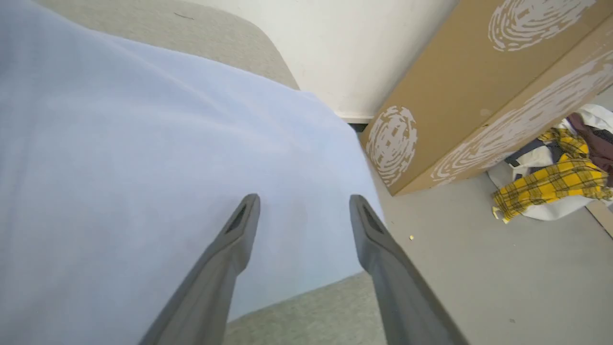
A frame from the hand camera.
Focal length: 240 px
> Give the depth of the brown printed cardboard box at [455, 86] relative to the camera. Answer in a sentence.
The z-distance from the camera to the brown printed cardboard box at [455, 86] is 0.550 m.
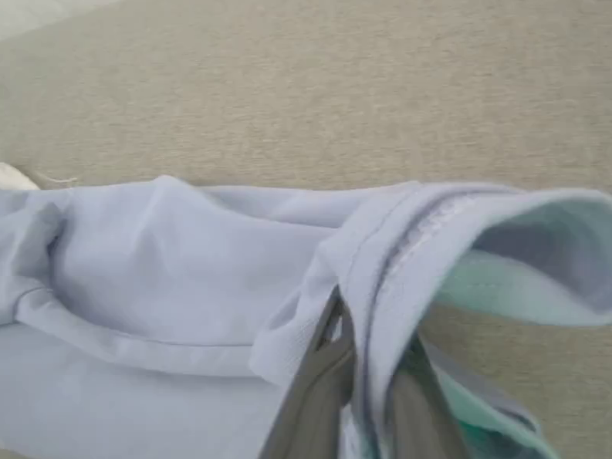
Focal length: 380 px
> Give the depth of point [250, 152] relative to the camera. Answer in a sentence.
The z-distance from the camera to point [250, 152] is 0.247 m.
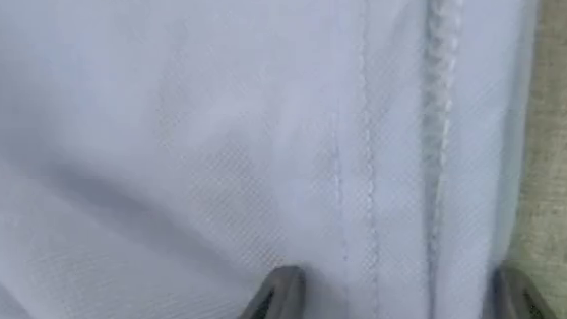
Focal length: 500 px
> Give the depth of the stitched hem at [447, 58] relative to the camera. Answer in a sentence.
The z-distance from the camera to the stitched hem at [447, 58] is 0.091 m.
